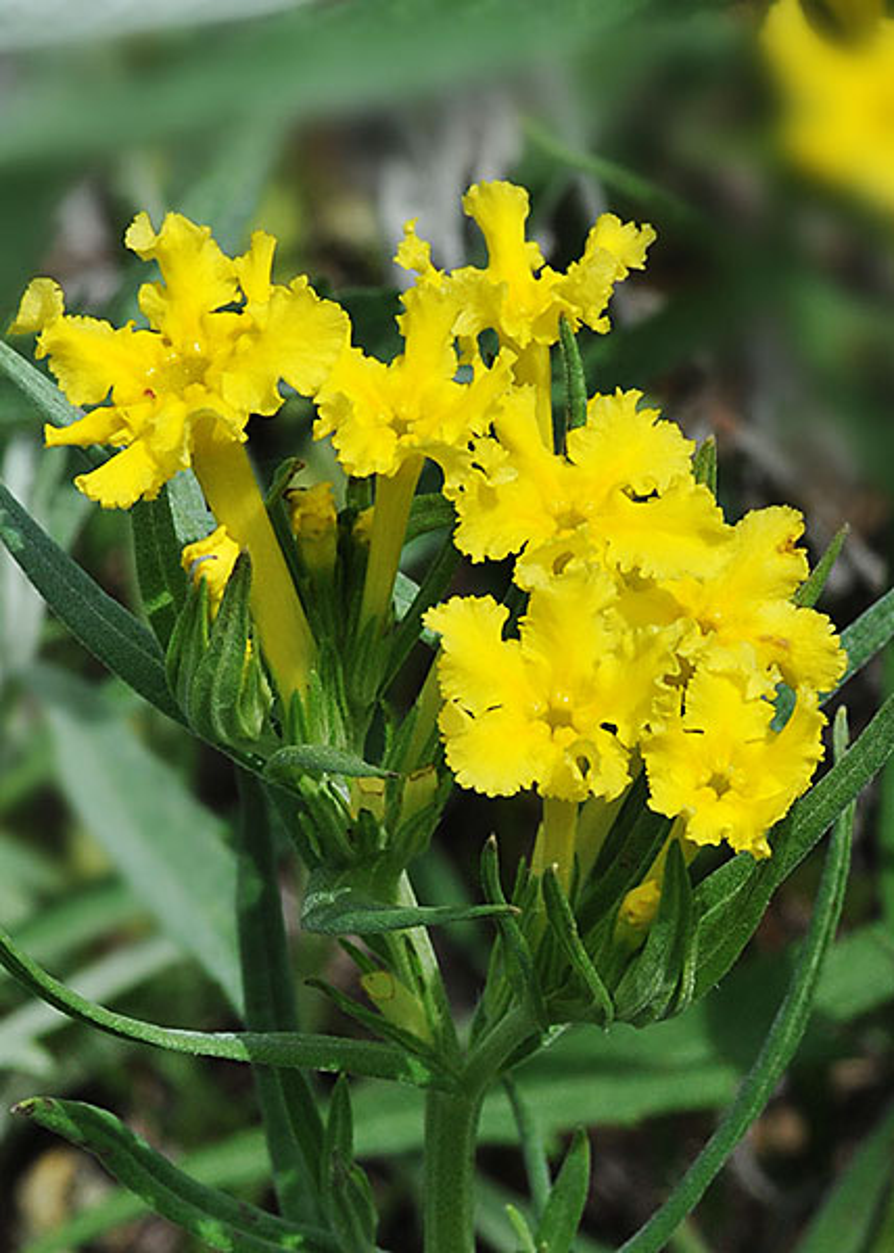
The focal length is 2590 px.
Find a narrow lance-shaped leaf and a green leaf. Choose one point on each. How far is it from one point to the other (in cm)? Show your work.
Narrow lance-shaped leaf: at (274, 1009), depth ≈ 19.5 cm
Green leaf: at (765, 1059), depth ≈ 17.8 cm
Difference in the image plane ≈ 3.5 cm
Depth difference = 19.5 - 17.8 = 1.7 cm
Distance = √(difference in the image plane² + depth difference²) = √(3.5² + 1.7²) = 3.9 cm
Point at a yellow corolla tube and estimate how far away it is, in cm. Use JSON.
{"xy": [195, 393], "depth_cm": 16.1}
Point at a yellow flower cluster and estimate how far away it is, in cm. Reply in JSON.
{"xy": [567, 521], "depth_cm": 16.2}
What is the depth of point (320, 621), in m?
0.171
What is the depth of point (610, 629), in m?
0.157
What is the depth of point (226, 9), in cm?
21.8
